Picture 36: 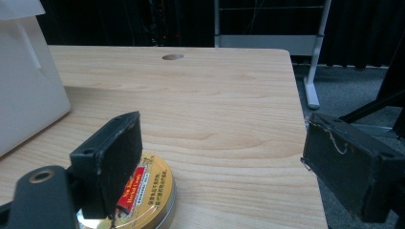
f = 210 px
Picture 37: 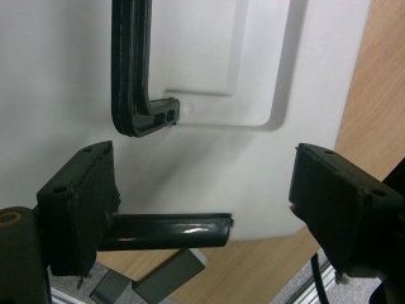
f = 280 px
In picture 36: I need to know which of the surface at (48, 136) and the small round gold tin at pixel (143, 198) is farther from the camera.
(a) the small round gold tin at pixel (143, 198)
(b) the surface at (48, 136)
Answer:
(b) the surface at (48, 136)
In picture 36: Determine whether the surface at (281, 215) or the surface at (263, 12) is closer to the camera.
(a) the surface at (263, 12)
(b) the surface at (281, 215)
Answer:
(b) the surface at (281, 215)
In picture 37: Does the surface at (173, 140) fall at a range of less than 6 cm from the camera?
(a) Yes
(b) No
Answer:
(b) No
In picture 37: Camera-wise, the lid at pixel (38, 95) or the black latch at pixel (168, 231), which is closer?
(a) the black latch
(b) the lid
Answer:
(b) the lid
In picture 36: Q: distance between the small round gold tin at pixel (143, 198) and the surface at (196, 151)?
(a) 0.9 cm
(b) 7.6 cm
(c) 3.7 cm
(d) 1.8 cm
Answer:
(b) 7.6 cm
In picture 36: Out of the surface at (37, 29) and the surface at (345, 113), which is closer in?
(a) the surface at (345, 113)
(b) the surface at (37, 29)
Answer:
(b) the surface at (37, 29)
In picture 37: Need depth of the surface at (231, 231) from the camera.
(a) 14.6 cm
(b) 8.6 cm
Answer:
(a) 14.6 cm
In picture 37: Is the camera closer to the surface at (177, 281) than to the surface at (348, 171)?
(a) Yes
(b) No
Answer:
(b) No
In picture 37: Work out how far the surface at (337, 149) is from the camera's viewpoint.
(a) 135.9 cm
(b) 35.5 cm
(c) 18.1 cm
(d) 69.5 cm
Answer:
(c) 18.1 cm
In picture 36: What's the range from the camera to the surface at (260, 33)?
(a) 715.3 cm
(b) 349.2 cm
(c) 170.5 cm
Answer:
(c) 170.5 cm
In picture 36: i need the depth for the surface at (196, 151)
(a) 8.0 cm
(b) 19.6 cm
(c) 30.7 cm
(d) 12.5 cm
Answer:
(b) 19.6 cm
